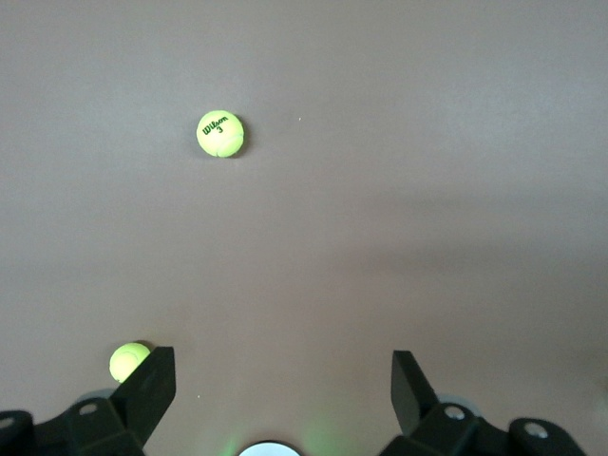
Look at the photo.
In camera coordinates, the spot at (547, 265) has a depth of 637 millimeters.
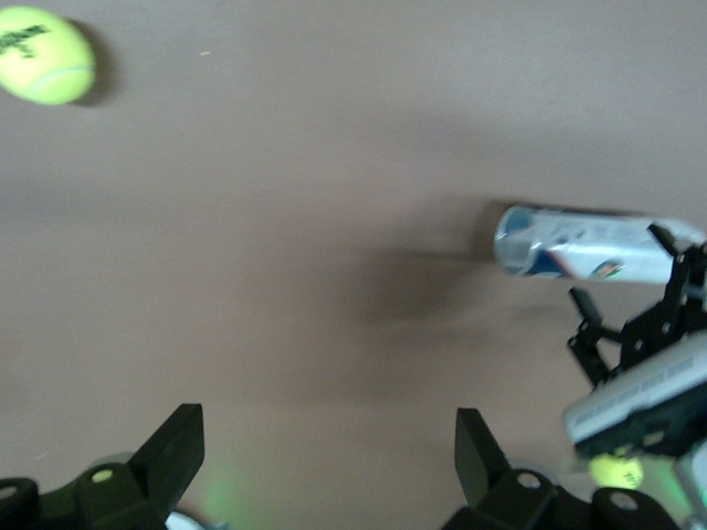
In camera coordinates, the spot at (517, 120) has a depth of 443 millimeters.
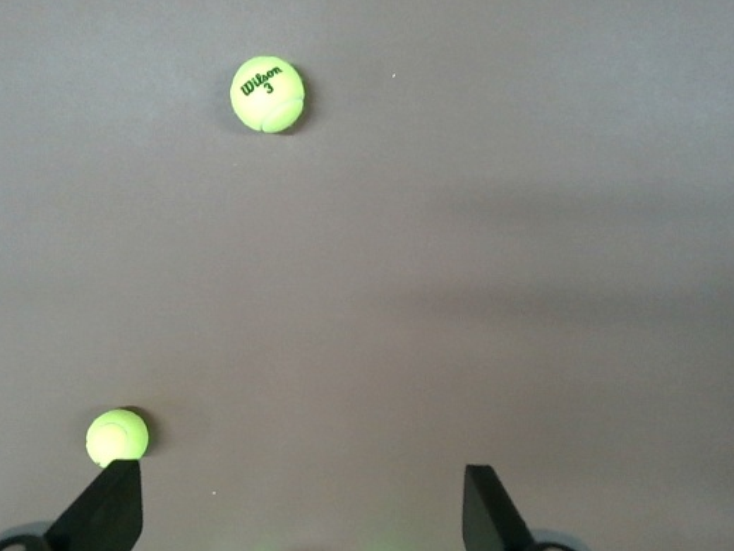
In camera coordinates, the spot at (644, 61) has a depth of 546 millimeters.
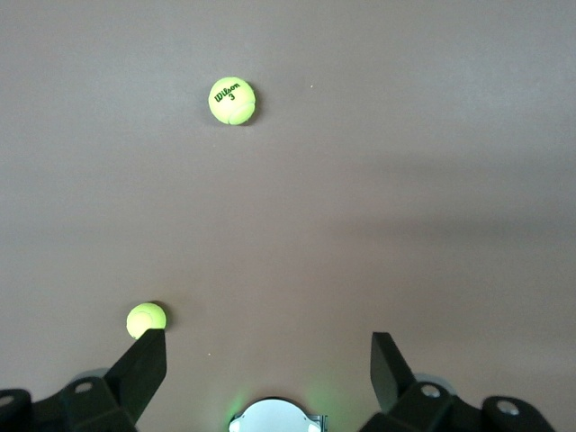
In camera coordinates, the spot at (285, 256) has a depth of 624 millimeters.
